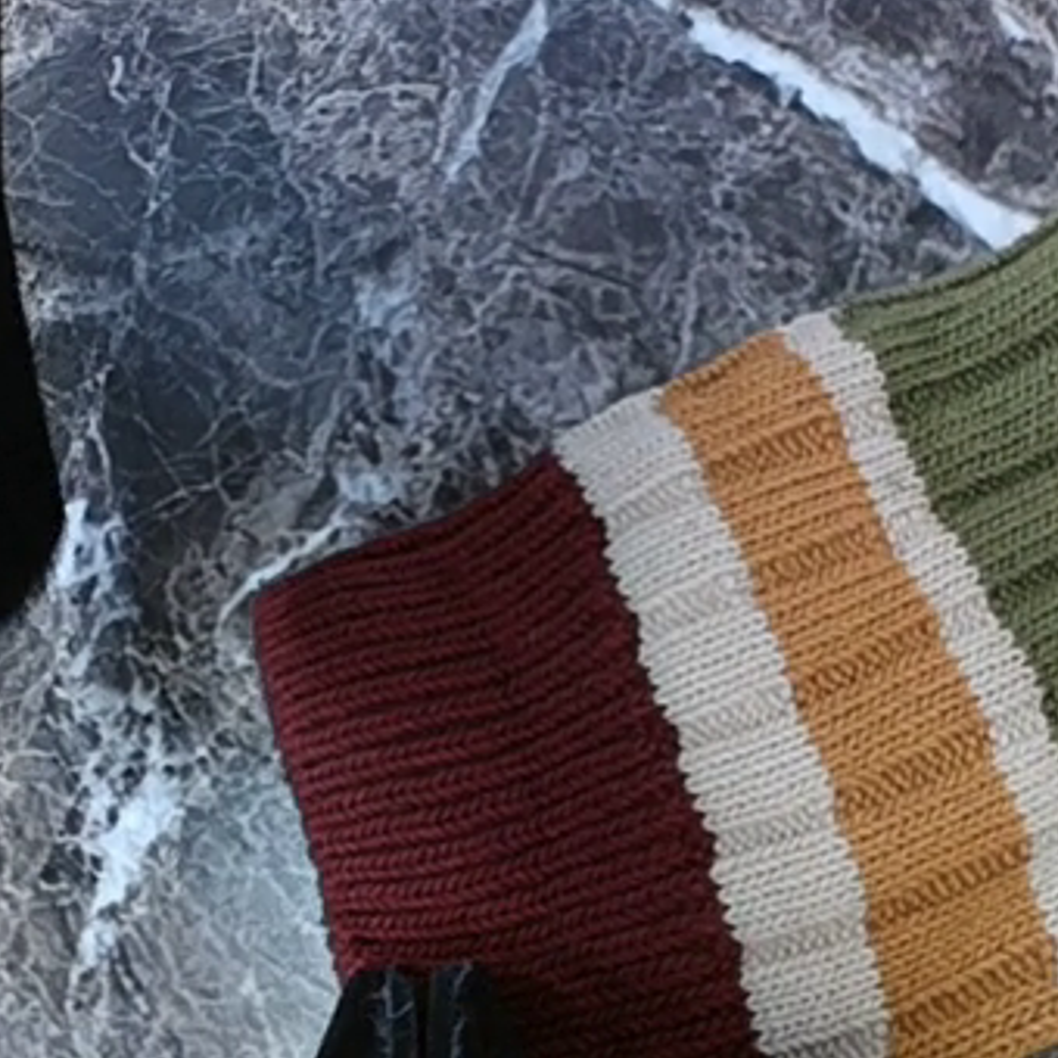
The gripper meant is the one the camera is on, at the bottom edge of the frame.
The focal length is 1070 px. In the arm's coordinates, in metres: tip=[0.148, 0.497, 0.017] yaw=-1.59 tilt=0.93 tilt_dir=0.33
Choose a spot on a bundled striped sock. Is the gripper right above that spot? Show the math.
Bundled striped sock: at (950, 667)
Where the gripper would land: (451, 1010)
Offset right in the image ≈ 0.051 m
Offset up in the image ≈ 0.029 m
Image right, in the arm's axes = (cos(yaw), sin(yaw)) = (cos(-1.59), sin(-1.59)) = (-0.019, -1.000)
Image up, in the arm's axes = (-sin(yaw), cos(yaw)) = (1.000, -0.019)
Move = offset right × image right + offset up × image up = 0.051 × (-0.019, -1.000) + 0.029 × (1.000, -0.019) = (0.028, -0.052) m
New position = tip + move = (0.148, 0.497) + (0.028, -0.052) = (0.176, 0.445) m
Distance to move = √(0.028² + (-0.052)²) = 0.059 m
Lined up (within 0.02 m)? 0.059 ≥ 0.02, so no
